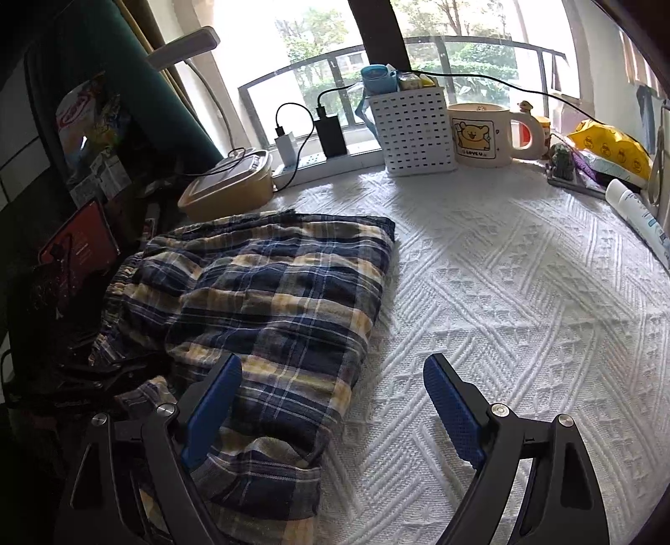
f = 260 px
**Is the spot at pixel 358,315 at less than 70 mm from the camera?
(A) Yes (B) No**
B

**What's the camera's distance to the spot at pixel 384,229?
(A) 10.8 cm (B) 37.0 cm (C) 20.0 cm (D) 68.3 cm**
C

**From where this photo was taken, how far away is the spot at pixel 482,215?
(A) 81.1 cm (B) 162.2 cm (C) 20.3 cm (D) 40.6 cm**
C

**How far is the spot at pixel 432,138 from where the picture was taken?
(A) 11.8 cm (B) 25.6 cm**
B

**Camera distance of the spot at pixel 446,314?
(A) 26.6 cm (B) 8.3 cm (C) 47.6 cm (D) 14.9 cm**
D

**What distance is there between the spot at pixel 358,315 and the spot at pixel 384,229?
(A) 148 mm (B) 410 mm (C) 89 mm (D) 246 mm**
C

